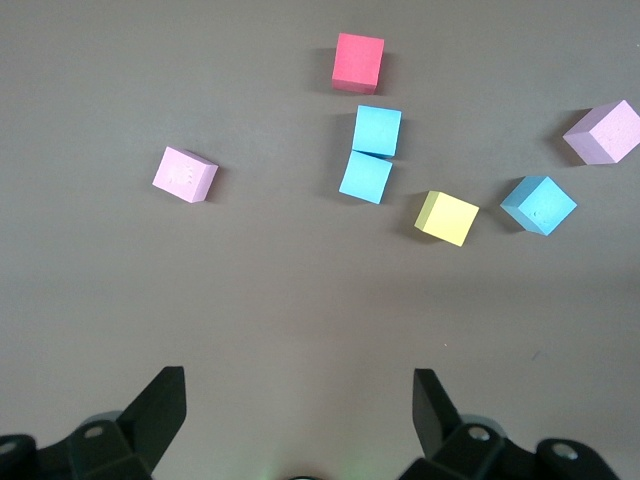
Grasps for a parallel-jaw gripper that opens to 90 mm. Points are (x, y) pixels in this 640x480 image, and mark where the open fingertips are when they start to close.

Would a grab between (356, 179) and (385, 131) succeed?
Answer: No

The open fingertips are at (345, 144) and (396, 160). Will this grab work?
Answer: Yes

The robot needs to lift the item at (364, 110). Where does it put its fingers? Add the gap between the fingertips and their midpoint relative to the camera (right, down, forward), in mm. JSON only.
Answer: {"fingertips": [[344, 149], [397, 161]], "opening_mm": 80, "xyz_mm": [70, -130, 568]}

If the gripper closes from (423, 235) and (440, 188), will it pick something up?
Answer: Yes

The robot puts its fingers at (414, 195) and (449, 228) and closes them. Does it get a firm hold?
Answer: No

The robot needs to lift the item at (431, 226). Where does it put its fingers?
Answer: [[431, 241], [457, 192]]

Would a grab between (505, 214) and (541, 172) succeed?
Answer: Yes

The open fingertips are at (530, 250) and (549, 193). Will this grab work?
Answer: No

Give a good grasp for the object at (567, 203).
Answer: [[511, 224], [560, 185]]

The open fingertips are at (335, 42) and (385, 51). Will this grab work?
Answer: Yes

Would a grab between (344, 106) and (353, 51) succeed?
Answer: No

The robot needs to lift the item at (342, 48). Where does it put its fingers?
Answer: [[328, 61], [385, 70]]

